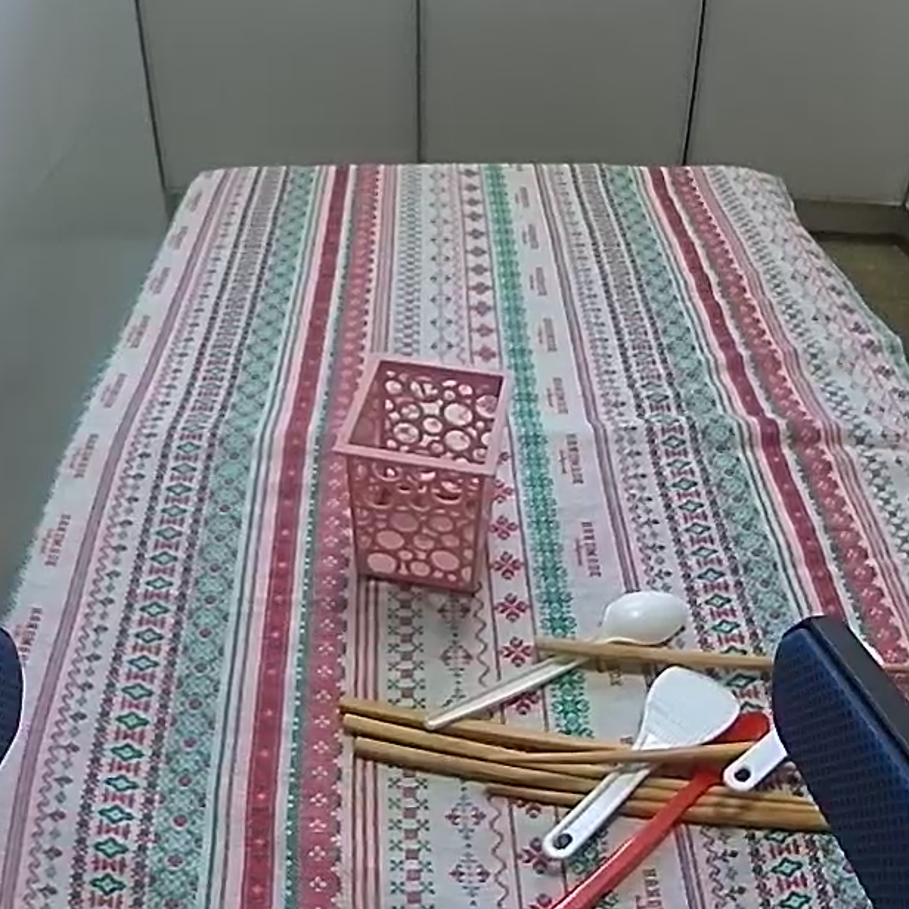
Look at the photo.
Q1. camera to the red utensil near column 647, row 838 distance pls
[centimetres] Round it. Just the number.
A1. 36

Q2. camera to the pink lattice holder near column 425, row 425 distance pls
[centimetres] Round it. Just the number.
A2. 50

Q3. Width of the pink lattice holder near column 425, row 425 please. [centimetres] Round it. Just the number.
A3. 7

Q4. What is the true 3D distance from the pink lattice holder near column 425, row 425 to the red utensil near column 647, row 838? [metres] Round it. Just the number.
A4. 0.25

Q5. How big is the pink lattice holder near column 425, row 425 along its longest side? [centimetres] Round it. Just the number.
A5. 12

